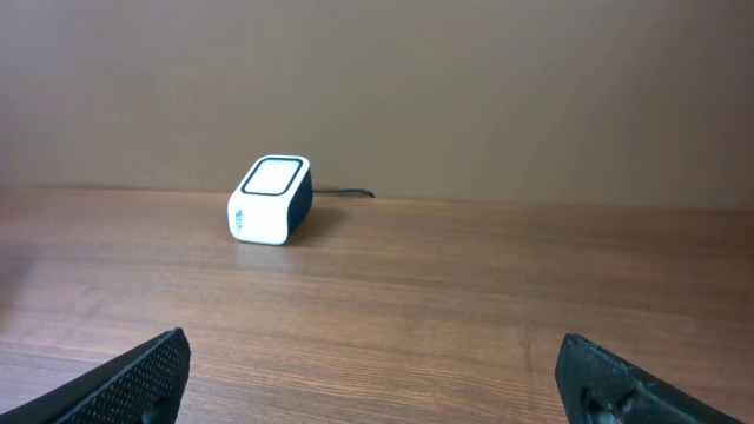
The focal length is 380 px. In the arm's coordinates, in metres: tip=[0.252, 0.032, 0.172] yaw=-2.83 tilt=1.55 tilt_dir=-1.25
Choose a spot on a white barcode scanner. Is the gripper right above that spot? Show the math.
White barcode scanner: pixel (271, 198)
Spot straight below the gripper: below the image
Gap right in the image ≈ -0.142 m
Gap up in the image ≈ 0.386 m
Image right, in the arm's axes = (cos(yaw), sin(yaw)) = (cos(-2.83), sin(-2.83)) = (-0.952, -0.307)
Image up, in the arm's axes = (-sin(yaw), cos(yaw)) = (0.307, -0.952)
Move = gap right × image right + gap up × image up = -0.142 × (-0.952, -0.307) + 0.386 × (0.307, -0.952) = (0.254, -0.324) m
Target = tip + move = (0.252, 0.032) + (0.254, -0.324) = (0.506, -0.292) m
Length of the move = √(0.254² + (-0.324)²) = 0.412 m
Lined up (within 0.02 m)? 0.412 ≥ 0.02, so no
